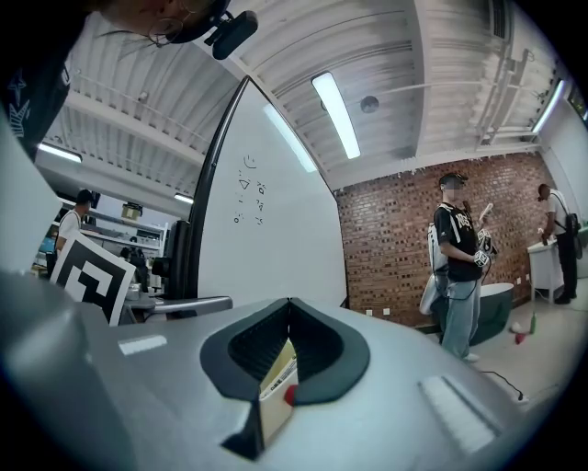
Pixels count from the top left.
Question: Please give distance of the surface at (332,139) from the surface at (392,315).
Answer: Approximately 2.37m.

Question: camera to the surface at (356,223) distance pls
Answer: Approximately 1.84m.

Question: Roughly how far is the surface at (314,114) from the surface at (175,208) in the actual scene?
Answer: Approximately 3.53m.

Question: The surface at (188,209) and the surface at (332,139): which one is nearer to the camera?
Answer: The surface at (332,139).

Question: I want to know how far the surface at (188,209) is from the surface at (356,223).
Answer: Approximately 3.83m.

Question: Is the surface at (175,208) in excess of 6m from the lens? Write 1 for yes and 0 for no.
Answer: 0

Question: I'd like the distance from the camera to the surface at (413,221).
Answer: Approximately 1.43m.

